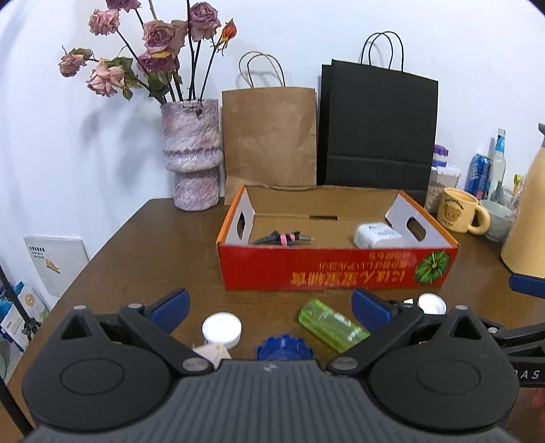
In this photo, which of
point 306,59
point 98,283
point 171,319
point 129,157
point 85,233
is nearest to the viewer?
point 171,319

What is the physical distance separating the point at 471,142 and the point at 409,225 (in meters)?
0.462

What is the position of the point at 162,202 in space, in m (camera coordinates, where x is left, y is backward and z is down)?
(0.278, -0.608, -0.065)

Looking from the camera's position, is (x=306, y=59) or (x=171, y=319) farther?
(x=306, y=59)

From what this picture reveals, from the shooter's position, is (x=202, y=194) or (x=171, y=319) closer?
(x=171, y=319)

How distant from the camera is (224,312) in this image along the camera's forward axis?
0.294 metres

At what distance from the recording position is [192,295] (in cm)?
31.9

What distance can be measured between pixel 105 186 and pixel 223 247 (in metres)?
0.586

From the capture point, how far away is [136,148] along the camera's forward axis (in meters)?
0.599

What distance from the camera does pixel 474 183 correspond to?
0.587 m

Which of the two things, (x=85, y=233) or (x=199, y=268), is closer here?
(x=199, y=268)

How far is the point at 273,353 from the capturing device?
0.222m

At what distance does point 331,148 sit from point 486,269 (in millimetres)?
398

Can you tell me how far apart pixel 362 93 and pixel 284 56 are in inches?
8.23

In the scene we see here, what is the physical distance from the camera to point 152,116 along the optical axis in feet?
1.839

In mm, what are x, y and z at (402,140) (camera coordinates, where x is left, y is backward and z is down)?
(-285, -474, -188)

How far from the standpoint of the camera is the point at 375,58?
1.602ft

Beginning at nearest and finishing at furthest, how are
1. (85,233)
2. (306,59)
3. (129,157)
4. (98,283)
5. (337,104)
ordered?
(98,283) < (337,104) < (306,59) < (129,157) < (85,233)

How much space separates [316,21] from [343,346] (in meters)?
0.646

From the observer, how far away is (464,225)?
46.4 centimetres

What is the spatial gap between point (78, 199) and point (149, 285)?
1.947 feet

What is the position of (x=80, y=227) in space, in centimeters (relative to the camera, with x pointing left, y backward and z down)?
(66.7, -71.0, -0.1)

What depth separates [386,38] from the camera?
457 millimetres
